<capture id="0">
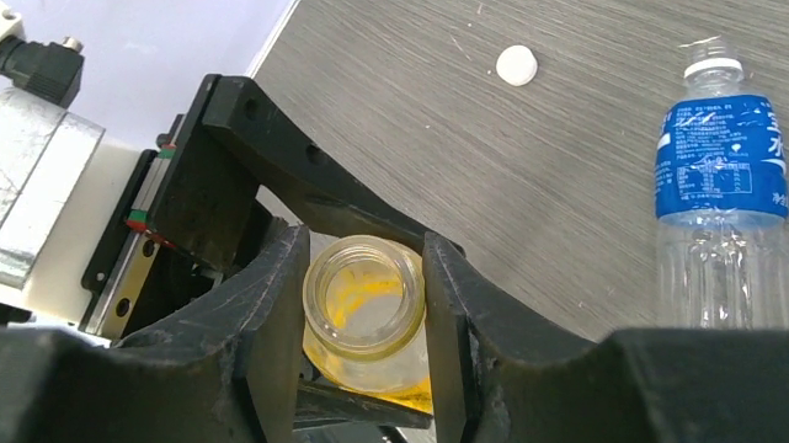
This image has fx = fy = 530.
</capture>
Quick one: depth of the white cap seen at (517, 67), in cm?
Roughly 43.7 cm from the viewpoint.
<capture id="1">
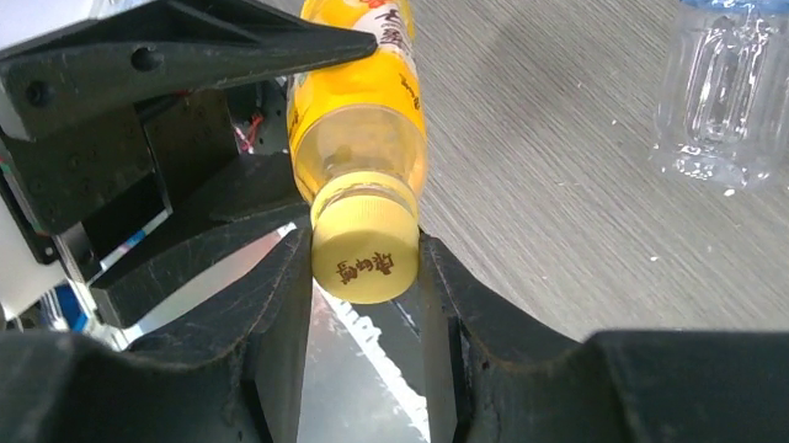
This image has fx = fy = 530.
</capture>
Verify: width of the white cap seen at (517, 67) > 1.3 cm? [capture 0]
Yes
